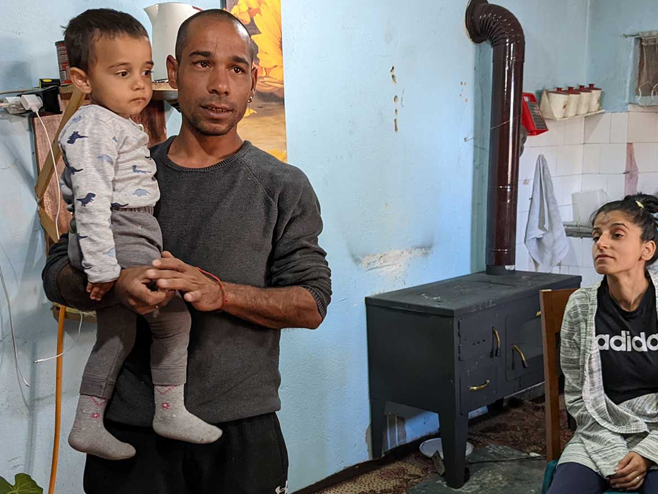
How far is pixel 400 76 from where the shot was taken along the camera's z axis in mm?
3287

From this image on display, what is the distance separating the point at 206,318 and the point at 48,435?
46.4 inches

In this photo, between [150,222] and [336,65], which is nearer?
[150,222]

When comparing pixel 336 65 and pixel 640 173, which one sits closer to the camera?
pixel 336 65

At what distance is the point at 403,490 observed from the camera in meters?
3.05

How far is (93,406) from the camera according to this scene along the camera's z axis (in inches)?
54.3

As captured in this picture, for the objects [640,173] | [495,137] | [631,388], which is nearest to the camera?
[631,388]

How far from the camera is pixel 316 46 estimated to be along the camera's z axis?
2.92 m

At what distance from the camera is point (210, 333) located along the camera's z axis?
1367 mm

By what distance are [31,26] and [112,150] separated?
99cm

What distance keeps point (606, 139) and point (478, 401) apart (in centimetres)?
201

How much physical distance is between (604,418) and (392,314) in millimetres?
1230

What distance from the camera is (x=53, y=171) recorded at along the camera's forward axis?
2092mm

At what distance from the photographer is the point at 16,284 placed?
2.18m

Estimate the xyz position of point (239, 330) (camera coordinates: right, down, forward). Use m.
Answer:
(-0.16, 0.15, 1.37)

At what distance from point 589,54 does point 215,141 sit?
11.6 feet

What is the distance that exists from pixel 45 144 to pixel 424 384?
5.61ft

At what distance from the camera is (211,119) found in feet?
4.39

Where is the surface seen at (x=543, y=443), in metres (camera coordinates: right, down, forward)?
(1.01, 0.92, 3.51)

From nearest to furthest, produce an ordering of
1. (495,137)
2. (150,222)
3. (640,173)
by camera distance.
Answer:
1. (150,222)
2. (495,137)
3. (640,173)

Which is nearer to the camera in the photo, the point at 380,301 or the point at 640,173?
the point at 380,301

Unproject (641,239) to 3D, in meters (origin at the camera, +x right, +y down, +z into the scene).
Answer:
(0.88, -0.02, 2.09)

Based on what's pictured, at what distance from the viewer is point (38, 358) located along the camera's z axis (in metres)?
2.23
